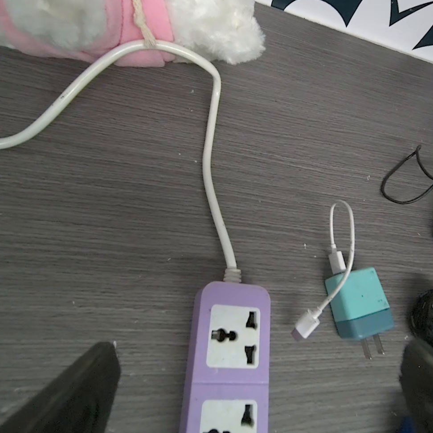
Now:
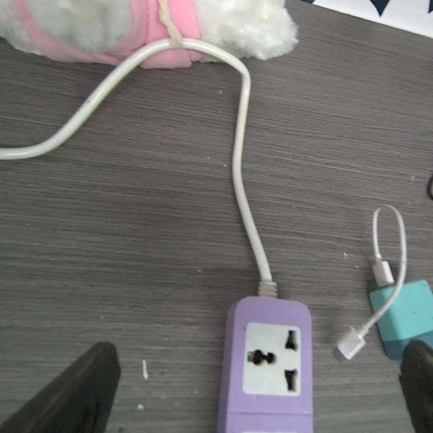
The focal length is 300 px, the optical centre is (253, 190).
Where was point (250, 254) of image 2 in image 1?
[217, 244]
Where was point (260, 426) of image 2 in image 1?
[221, 395]
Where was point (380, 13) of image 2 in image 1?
[346, 23]
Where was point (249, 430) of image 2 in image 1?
[211, 398]
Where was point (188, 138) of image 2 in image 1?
[160, 134]
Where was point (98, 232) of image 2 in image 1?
[71, 222]
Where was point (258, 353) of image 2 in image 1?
[221, 331]
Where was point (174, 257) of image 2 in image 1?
[145, 247]
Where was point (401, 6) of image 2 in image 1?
[365, 18]
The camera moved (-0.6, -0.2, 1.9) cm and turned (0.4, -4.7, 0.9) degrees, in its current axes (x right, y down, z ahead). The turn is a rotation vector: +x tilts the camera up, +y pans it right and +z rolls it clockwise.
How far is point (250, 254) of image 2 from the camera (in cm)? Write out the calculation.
Match in image 1: (217, 244)
Lens distortion: small
With the camera's turn undone = (217, 244) rotated by (-0.4, 4.7, -0.9) degrees = (243, 246)
Shift in y = 246 − 254 = -8 px, too small to triangulate
Depth ≈ 22.4 cm
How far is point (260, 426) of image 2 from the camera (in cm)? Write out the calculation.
Match in image 1: (221, 395)
Lens distortion: small, but non-square pixels can throw off triangulation
Depth ≈ 15.4 cm
